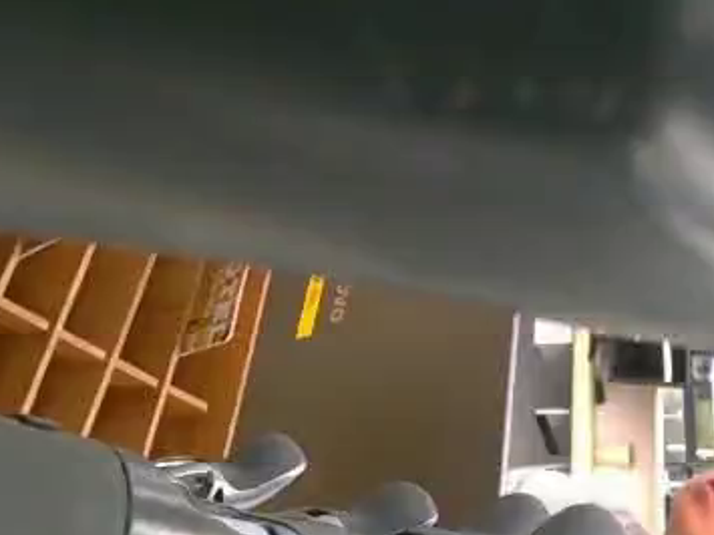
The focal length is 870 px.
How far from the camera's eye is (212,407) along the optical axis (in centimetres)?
37.6

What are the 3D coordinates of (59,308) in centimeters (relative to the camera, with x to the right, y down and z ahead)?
(-11.2, 1.6, 33.5)

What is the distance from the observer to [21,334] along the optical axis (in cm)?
33.3

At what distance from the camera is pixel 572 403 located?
2952 millimetres

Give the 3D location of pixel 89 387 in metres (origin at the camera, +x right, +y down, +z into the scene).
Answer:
(-0.102, 0.046, 0.337)

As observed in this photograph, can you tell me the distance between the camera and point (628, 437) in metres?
3.148

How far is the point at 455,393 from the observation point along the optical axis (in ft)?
1.410

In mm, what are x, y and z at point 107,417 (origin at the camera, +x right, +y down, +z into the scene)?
(-101, 61, 359)

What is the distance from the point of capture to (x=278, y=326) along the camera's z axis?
1.782 feet

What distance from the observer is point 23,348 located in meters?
0.331

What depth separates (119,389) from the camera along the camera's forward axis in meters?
0.360

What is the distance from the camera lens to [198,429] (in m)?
0.373
